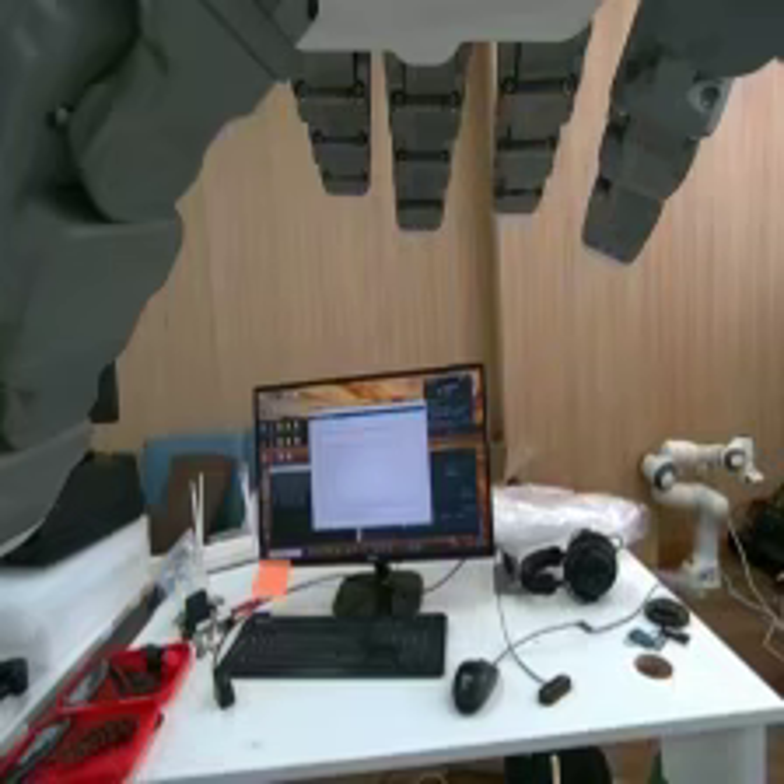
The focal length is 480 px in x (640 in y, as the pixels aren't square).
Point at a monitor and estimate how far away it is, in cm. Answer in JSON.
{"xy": [372, 470], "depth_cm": 108.4}
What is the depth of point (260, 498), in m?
1.118
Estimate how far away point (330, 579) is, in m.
1.206
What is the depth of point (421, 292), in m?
2.643
